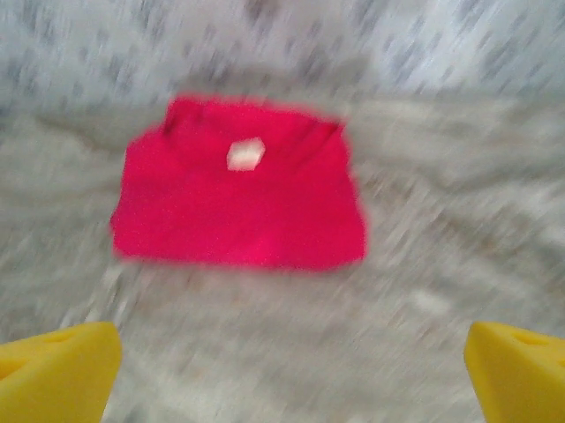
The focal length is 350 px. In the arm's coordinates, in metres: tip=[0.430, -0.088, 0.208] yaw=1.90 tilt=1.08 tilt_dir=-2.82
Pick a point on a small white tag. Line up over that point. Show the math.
Small white tag: at (245, 153)
Where the gripper would land: (288, 417)
Error right in the picture ≈ -0.042 m
Error up in the picture ≈ 0.211 m
Picture right, in the arm's axes = (cos(yaw), sin(yaw)) = (cos(1.90), sin(1.90)) = (-0.323, 0.946)
Picture up, in the arm's axes = (-sin(yaw), cos(yaw)) = (-0.946, -0.323)
Move = error right × picture right + error up × picture up = -0.042 × (-0.323, 0.946) + 0.211 × (-0.946, -0.323) = (-0.186, -0.108) m
Target = tip + move = (0.430, -0.088) + (-0.186, -0.108) = (0.244, -0.196) m
Distance to move = √((-0.186)² + (-0.108)²) = 0.215 m
Lined up before the move (within 0.02 m)? 0.215 ≥ 0.02, so no
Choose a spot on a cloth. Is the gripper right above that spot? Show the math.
Cloth: at (287, 213)
Where the gripper would land: (288, 417)
Error right in the picture ≈ -0.002 m
Error up in the picture ≈ 0.149 m
Picture right, in the arm's axes = (cos(yaw), sin(yaw)) = (cos(1.90), sin(1.90)) = (-0.323, 0.946)
Picture up, in the arm's axes = (-sin(yaw), cos(yaw)) = (-0.946, -0.323)
Move = error right × picture right + error up × picture up = -0.002 × (-0.323, 0.946) + 0.149 × (-0.946, -0.323) = (-0.140, -0.050) m
Target = tip + move = (0.430, -0.088) + (-0.140, -0.050) = (0.290, -0.138) m
Distance to move = √((-0.140)² + (-0.050)²) = 0.149 m
Lined up (within 0.02 m)? 0.149 ≥ 0.02, so no
